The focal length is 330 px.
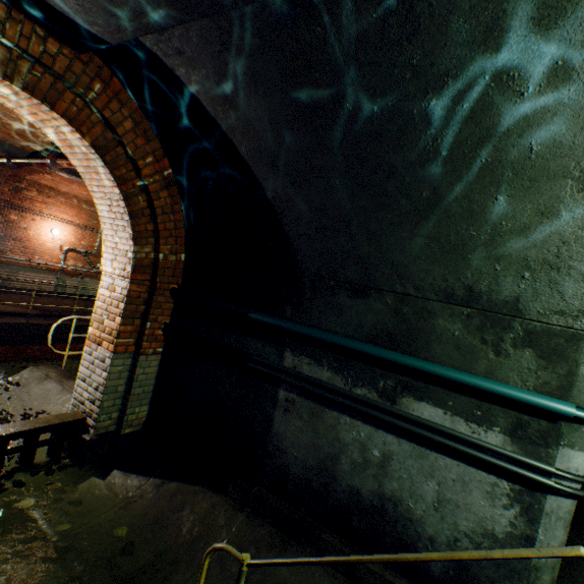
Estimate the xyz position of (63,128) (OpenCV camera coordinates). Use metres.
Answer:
(-2.41, -1.73, 3.46)

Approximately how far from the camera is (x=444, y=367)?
286cm

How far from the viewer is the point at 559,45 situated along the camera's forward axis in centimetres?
176

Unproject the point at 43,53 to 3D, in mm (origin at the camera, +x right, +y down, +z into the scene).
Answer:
(-2220, -2132, 2923)

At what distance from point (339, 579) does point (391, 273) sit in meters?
2.93

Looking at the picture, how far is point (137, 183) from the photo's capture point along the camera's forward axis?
4034mm

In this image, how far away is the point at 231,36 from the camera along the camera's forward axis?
2494 millimetres

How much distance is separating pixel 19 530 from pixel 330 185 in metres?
4.67

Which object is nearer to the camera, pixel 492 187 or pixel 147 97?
pixel 492 187

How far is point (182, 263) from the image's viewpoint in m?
4.67

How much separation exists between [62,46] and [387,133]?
3.08 metres

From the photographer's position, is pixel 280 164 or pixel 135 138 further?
pixel 135 138

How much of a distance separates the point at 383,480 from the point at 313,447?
2.49 ft

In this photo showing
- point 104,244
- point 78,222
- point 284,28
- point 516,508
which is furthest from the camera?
point 78,222

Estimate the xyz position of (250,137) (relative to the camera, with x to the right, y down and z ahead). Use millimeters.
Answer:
(-412, -1551, 3272)

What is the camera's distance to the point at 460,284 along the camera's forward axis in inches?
112

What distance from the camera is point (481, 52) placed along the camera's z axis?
1931 mm

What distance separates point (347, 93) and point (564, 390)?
2.85m

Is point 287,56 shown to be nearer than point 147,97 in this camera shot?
Yes

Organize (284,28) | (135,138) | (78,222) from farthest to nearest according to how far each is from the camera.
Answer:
(78,222) > (135,138) > (284,28)

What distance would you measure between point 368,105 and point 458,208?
108 centimetres

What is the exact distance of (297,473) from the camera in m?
3.57

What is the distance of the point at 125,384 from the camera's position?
4.52 m
